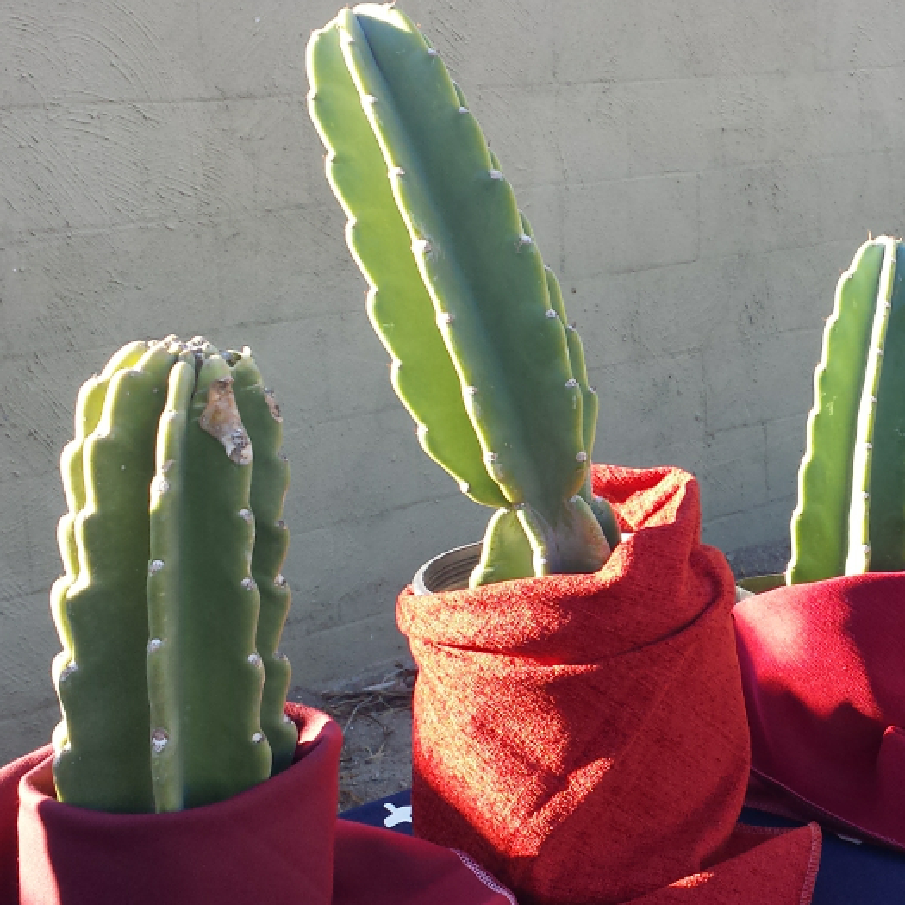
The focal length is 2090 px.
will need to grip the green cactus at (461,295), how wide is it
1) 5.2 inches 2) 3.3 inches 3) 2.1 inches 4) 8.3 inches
2) 3.3 inches
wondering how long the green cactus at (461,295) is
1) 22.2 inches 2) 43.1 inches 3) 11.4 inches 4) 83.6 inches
3) 11.4 inches
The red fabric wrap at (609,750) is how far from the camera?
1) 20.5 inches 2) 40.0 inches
2) 40.0 inches
